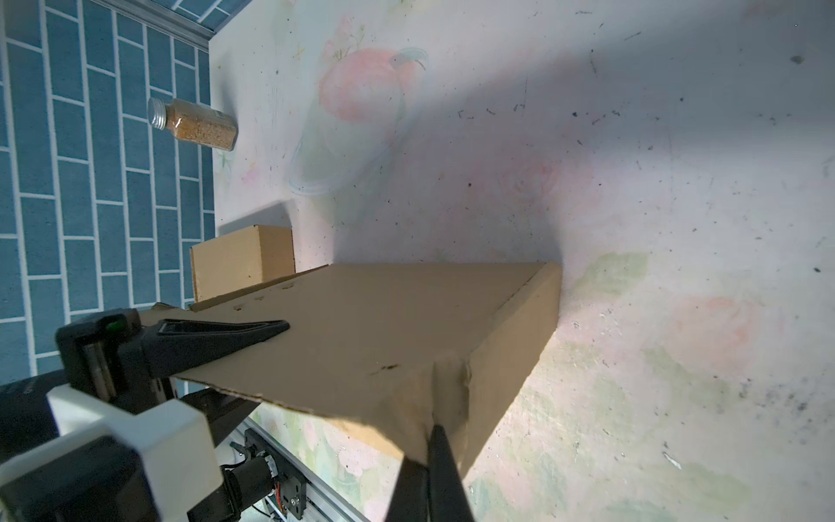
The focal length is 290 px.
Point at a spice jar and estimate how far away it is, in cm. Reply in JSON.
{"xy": [198, 124], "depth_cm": 50.3}
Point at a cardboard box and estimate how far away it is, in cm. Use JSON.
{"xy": [245, 258], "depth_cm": 44.8}
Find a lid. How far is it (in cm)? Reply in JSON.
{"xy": [155, 104], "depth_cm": 46.4}
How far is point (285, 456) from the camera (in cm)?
50.9
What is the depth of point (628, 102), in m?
0.204
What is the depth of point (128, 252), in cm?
58.4
